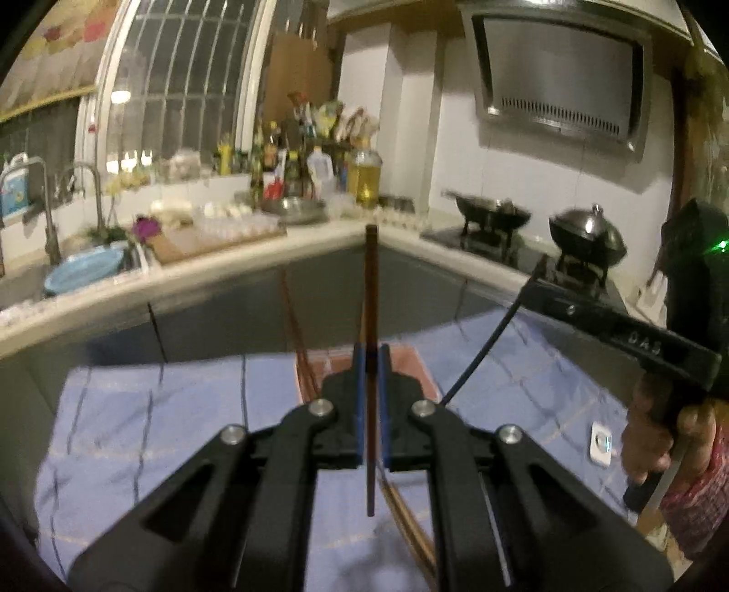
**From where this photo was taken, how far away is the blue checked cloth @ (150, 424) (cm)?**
27.8 cm

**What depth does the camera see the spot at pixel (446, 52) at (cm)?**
101.7 cm

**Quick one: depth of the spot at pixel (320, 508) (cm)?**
25.1 cm

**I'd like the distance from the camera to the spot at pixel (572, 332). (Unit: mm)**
671 mm

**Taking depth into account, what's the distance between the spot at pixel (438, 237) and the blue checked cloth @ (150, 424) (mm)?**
958 mm

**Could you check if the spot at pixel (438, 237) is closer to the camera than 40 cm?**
No

